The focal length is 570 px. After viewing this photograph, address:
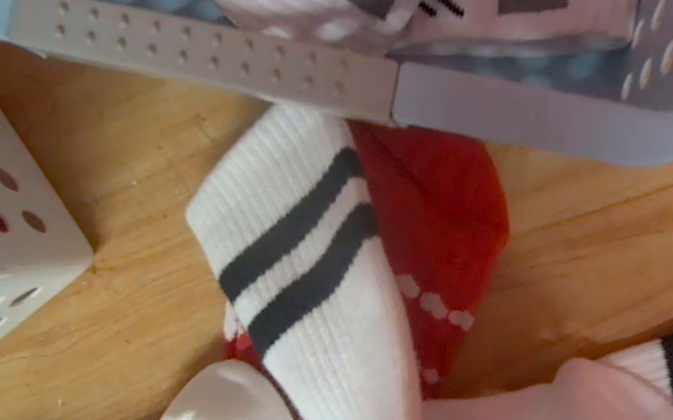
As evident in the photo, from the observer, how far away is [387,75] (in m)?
0.11

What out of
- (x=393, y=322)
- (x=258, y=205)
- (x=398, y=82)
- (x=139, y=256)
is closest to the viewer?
(x=398, y=82)

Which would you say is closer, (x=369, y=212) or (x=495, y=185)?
(x=369, y=212)

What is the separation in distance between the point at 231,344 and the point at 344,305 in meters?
0.06

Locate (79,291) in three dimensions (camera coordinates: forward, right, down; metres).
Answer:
(0.223, -0.087, 0.027)

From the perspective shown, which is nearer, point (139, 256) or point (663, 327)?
point (663, 327)

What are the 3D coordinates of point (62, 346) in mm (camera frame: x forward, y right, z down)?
(223, -93, 46)

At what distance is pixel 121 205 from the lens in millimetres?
220

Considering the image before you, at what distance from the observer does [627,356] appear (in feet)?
0.57

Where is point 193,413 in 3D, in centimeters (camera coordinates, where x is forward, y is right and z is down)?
(18.7, -4.2, 5.9)

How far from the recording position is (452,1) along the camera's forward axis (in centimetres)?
18.1

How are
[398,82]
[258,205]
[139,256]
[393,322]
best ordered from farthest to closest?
[139,256], [258,205], [393,322], [398,82]

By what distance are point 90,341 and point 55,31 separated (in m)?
0.12

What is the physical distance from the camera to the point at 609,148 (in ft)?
0.34

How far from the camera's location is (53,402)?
0.733 feet

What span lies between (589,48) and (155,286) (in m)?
0.16

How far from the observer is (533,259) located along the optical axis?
187mm

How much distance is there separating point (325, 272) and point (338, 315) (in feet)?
0.04

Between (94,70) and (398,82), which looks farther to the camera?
(94,70)

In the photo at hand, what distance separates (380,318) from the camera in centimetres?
14.6

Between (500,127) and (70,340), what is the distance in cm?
17.7

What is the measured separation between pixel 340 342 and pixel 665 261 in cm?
11.3

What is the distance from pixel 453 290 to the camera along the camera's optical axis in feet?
0.59
